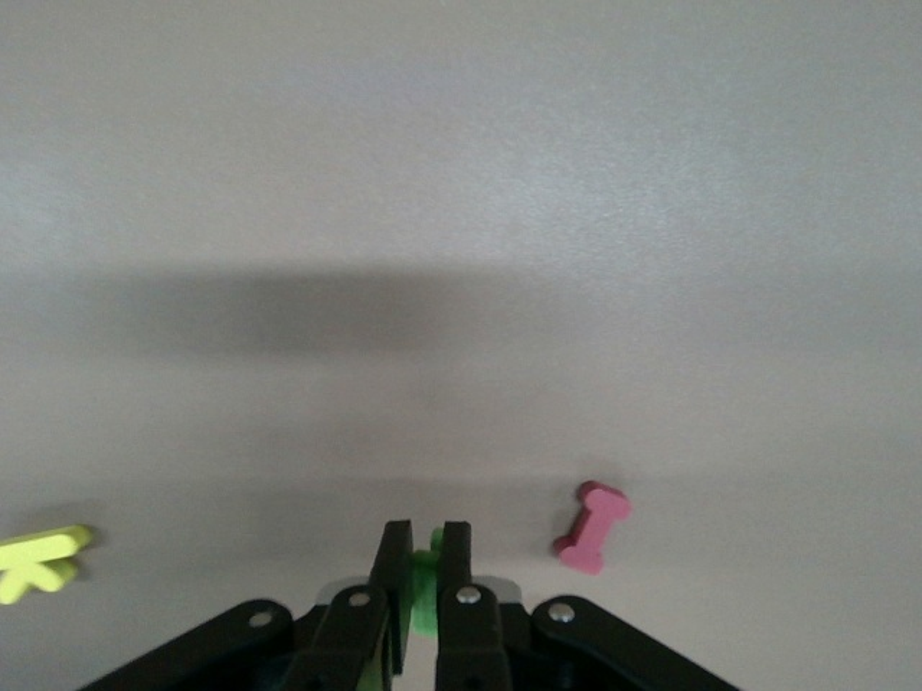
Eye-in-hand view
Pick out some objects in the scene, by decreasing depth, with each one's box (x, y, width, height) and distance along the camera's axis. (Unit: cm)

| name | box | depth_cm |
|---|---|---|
| yellow toy piece | [0, 525, 92, 80] | 19.6 |
| pink bone-shaped toy | [555, 481, 76, 93] | 19.5 |

